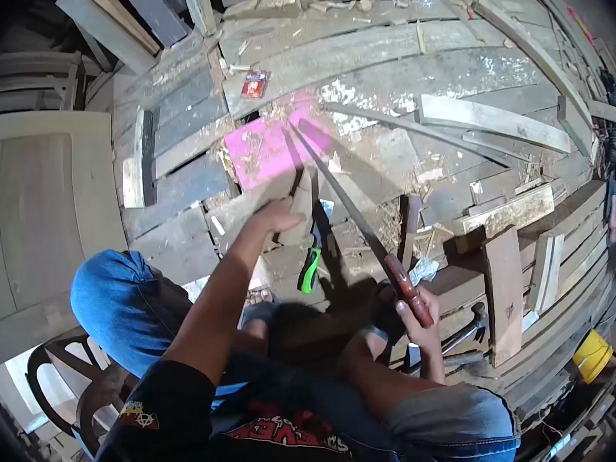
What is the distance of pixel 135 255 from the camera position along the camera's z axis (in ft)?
0.93

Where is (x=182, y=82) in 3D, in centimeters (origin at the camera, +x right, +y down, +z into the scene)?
(-43.6, -51.0, 61.5)

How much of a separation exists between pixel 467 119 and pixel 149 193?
1037 millimetres

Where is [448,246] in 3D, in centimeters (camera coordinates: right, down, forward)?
(40.7, 4.6, 60.0)

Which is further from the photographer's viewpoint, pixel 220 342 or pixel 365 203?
pixel 365 203

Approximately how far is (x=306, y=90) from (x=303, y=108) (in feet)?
0.19

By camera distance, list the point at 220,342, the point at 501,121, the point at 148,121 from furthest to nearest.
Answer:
the point at 148,121 > the point at 501,121 > the point at 220,342

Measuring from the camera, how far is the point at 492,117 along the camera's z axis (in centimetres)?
49.4

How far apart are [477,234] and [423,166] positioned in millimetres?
256

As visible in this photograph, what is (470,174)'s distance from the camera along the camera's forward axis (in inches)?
21.96

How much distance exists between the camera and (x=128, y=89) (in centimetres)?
62.9

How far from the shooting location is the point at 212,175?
0.66 metres

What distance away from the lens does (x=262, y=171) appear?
63.3 cm

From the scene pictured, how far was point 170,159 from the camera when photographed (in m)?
0.66

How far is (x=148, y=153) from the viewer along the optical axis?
635 millimetres

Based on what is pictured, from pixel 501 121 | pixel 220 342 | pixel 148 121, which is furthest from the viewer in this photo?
pixel 148 121

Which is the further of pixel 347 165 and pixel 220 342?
pixel 347 165

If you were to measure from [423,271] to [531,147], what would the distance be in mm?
619

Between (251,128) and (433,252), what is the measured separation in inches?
24.75

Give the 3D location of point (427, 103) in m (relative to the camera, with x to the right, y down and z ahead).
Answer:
(0.323, -0.347, 0.516)

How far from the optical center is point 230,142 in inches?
25.17

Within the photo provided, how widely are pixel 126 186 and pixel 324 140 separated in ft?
2.21
